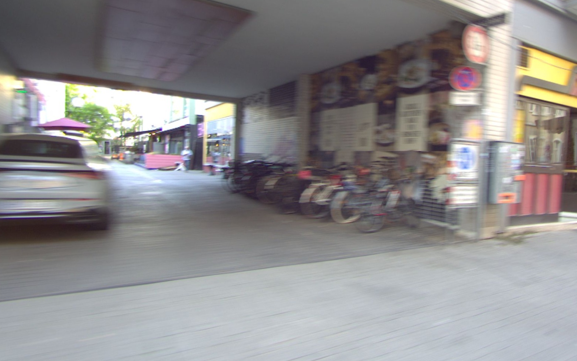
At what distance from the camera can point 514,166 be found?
20.6ft

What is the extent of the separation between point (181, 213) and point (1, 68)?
8207mm

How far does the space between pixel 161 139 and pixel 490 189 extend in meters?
38.2

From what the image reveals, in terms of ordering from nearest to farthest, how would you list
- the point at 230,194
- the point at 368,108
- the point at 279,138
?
the point at 368,108 < the point at 230,194 < the point at 279,138

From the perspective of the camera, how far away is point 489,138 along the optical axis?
6.38 meters

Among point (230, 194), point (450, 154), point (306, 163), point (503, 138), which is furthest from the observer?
point (230, 194)

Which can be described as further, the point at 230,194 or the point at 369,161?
the point at 230,194

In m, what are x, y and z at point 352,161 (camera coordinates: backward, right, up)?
(-9.94, 1.77, 0.50)

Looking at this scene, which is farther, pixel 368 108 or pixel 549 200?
pixel 368 108

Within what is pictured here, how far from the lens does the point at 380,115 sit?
29.3 ft

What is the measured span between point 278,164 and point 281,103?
292 centimetres

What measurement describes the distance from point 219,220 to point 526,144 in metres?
6.74

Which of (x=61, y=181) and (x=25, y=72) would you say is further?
(x=25, y=72)

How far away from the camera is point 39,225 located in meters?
4.84

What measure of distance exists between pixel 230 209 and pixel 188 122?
21.4 meters

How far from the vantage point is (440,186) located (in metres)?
7.34

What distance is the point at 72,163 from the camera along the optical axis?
16.5ft

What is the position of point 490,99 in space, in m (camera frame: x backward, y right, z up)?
(-6.33, 3.63, 1.39)

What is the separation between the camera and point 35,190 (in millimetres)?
4726

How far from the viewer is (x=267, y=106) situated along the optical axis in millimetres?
14920

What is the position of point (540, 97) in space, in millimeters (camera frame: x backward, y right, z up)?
(-7207, 5193, 1651)

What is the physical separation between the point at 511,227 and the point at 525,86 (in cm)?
271

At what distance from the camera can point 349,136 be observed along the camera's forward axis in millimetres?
10086
